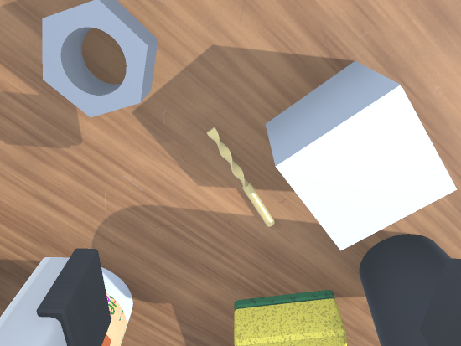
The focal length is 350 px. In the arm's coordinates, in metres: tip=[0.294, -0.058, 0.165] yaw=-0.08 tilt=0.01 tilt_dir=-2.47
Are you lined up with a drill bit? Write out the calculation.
Drill bit: pixel (241, 178)
Spot straight below the gripper: (251, 143)
Offset right in the image: about -0.004 m
Offset up in the image: about -0.017 m
Image right, in the arm's axes = (cos(yaw), sin(yaw)) = (cos(-0.08), sin(-0.08)) = (0.997, -0.080)
Image up, in the arm's axes = (-sin(yaw), cos(yaw)) = (0.080, 0.997)
Move = offset right * image right + offset up * image up = -0.004 * (0.997, -0.080) + (-0.017) * (0.080, 0.997) = (-0.005, -0.017) m
Target = tip + move = (0.294, -0.058) + (-0.005, -0.017) = (0.289, -0.075) m
Distance to move = sqrt((-0.005)^2 + (-0.017)^2) = 0.018 m
Lined up (within 0.02 m)? 0.018 < 0.02, so yes
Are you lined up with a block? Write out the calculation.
Block: pixel (357, 154)
Spot straight below the gripper: (251, 143)
Offset right in the image: about 0.034 m
Offset up in the image: about 0.015 m, ignoring height (the point only appears below the landing spot because of the viewpoint)
Image right, in the arm's axes = (cos(yaw), sin(yaw)) = (cos(-0.08), sin(-0.08)) = (0.997, -0.080)
Image up, in the arm's axes = (-sin(yaw), cos(yaw)) = (0.080, 0.997)
Move = offset right * image right + offset up * image up = 0.034 * (0.997, -0.080) + 0.015 * (0.080, 0.997) = (0.035, 0.012) m
Target = tip + move = (0.294, -0.058) + (0.035, 0.012) = (0.329, -0.046) m
Distance to move = sqrt(0.035^2 + 0.012^2) = 0.037 m
Lined up (within 0.02 m)? 0.037 >= 0.02, so no
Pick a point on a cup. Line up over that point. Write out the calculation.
Cup: pixel (404, 303)
Spot straight below the gripper: (251, 143)
Offset right in the image: about 0.069 m
Offset up in the image: about -0.057 m
Image right, in the arm's axes = (cos(yaw), sin(yaw)) = (cos(-0.08), sin(-0.08)) = (0.997, -0.080)
Image up, in the arm's axes = (-sin(yaw), cos(yaw)) = (0.080, 0.997)
Move = offset right * image right + offset up * image up = 0.069 * (0.997, -0.080) + (-0.057) * (0.080, 0.997) = (0.064, -0.062) m
Target = tip + move = (0.294, -0.058) + (0.064, -0.062) = (0.358, -0.120) m
Distance to move = sqrt(0.064^2 + (-0.062)^2) = 0.089 m
Lined up before the move (within 0.02 m)? 0.089 >= 0.02, so no
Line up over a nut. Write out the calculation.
Nut: pixel (73, 66)
Spot straight below the gripper: (251, 143)
Offset right in the image: about -0.074 m
Offset up in the image: about 0.036 m
Image right, in the arm's axes = (cos(yaw), sin(yaw)) = (cos(-0.08), sin(-0.08)) = (0.997, -0.080)
Image up, in the arm's axes = (-sin(yaw), cos(yaw)) = (0.080, 0.997)
Move = offset right * image right + offset up * image up = -0.074 * (0.997, -0.080) + 0.036 * (0.080, 0.997) = (-0.071, 0.042) m
Target = tip + move = (0.294, -0.058) + (-0.071, 0.042) = (0.223, -0.016) m
Distance to move = sqrt((-0.071)^2 + 0.042^2) = 0.082 m
Lined up before the move (within 0.02 m)? 0.082 >= 0.02, so no
